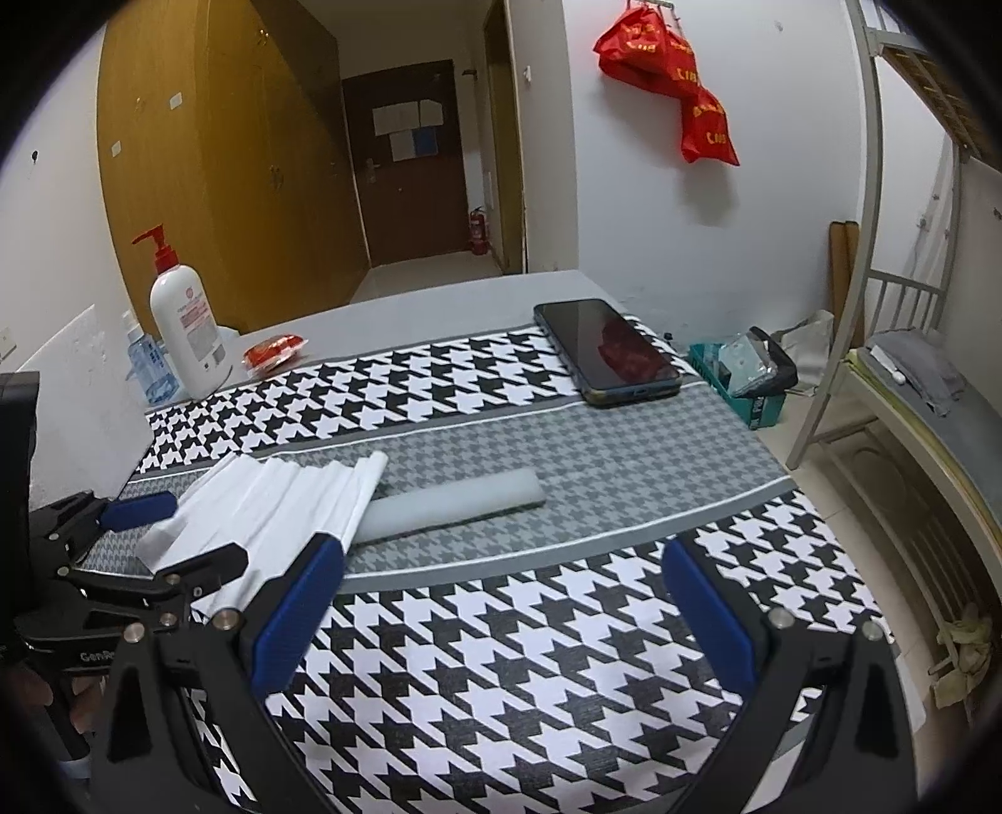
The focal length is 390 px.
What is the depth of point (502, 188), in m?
2.293
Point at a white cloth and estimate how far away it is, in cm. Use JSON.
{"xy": [266, 507], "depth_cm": 19.8}
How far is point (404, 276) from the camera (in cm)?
309.3
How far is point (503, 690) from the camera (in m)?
0.125
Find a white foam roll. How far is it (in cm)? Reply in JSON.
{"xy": [461, 501], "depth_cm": 19.2}
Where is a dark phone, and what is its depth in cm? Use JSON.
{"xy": [614, 363], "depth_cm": 27.7}
